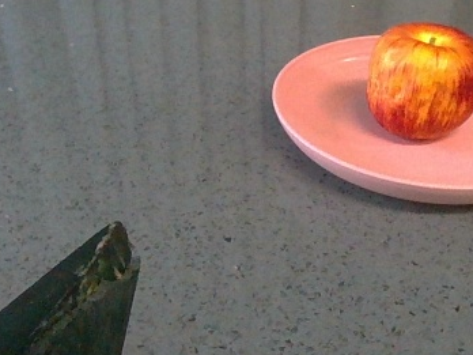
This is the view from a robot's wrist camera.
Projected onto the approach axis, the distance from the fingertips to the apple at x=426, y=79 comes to 19 cm.
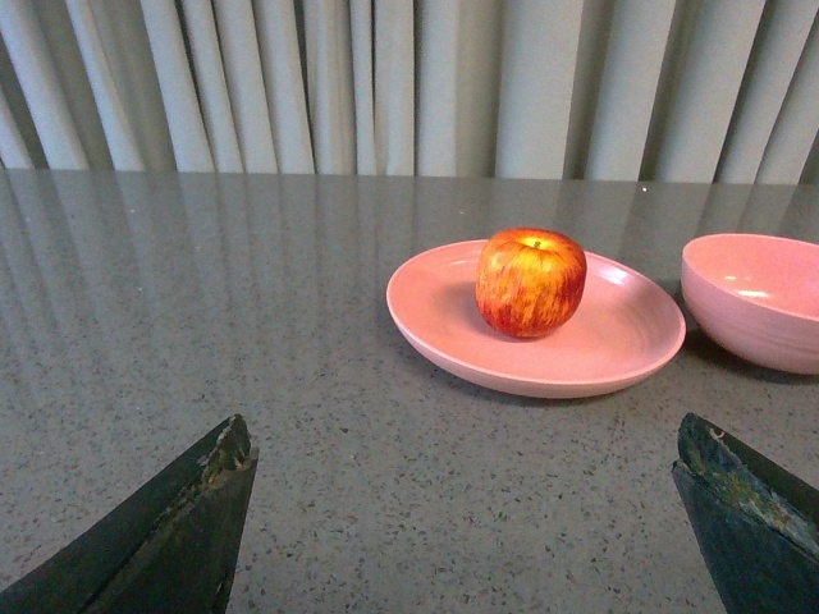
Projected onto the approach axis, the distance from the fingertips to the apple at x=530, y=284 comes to 20 cm.
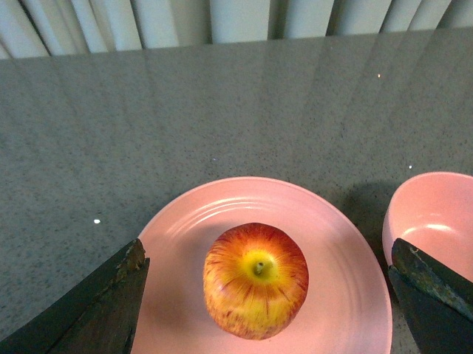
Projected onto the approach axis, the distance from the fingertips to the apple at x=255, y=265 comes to 5 cm.
